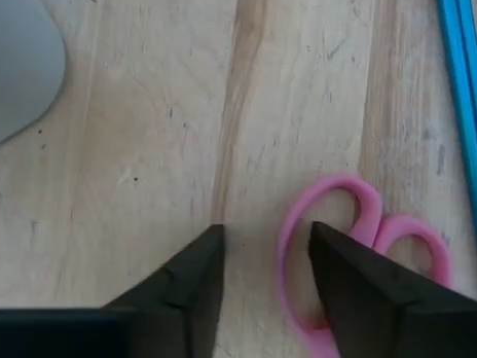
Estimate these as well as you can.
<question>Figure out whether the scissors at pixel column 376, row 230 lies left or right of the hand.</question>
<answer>Right, judging by the image.</answer>
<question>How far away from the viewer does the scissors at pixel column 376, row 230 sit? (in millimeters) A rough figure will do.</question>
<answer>About 99 mm from the camera.</answer>
